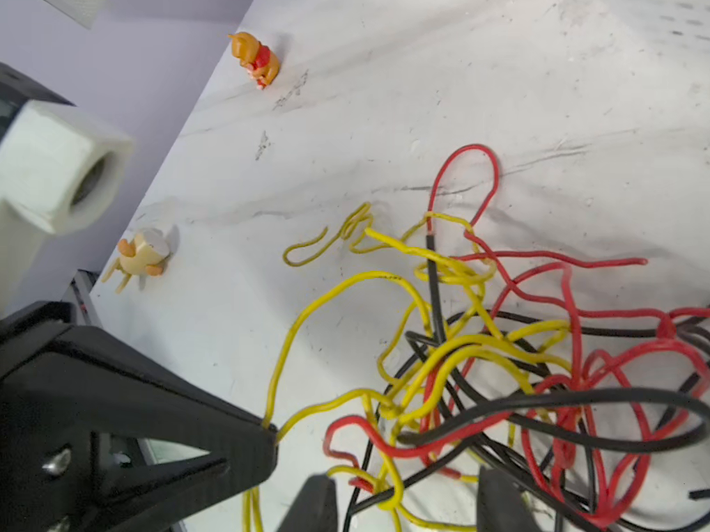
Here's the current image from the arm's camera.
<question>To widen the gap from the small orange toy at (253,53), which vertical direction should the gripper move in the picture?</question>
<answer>down</answer>
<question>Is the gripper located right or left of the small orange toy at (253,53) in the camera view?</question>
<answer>right</answer>
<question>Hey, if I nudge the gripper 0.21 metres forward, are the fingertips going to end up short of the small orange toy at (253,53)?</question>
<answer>yes</answer>
